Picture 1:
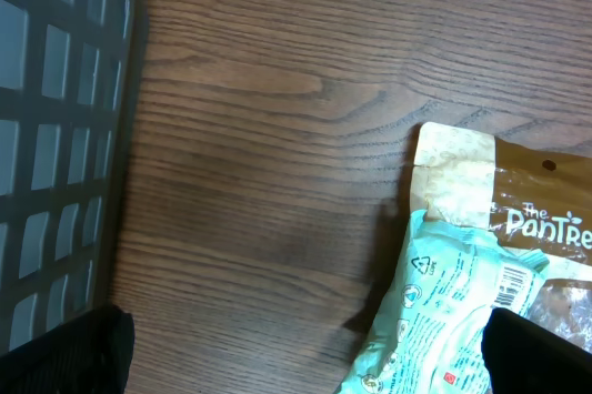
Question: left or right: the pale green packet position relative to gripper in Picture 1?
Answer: right

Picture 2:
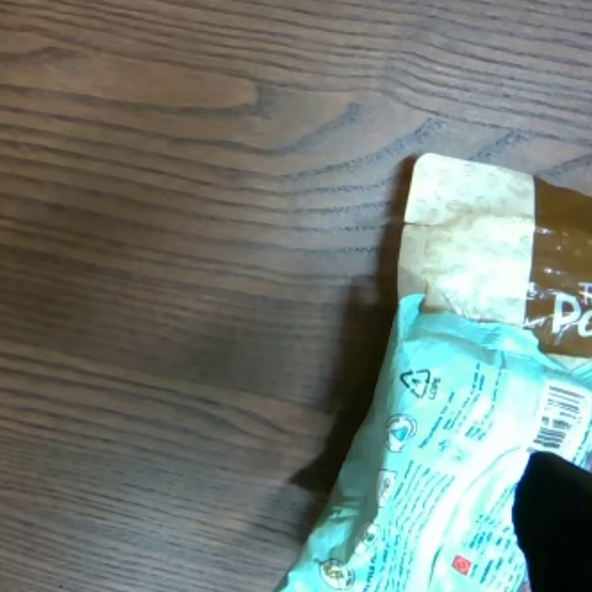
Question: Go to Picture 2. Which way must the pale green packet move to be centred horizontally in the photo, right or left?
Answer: left

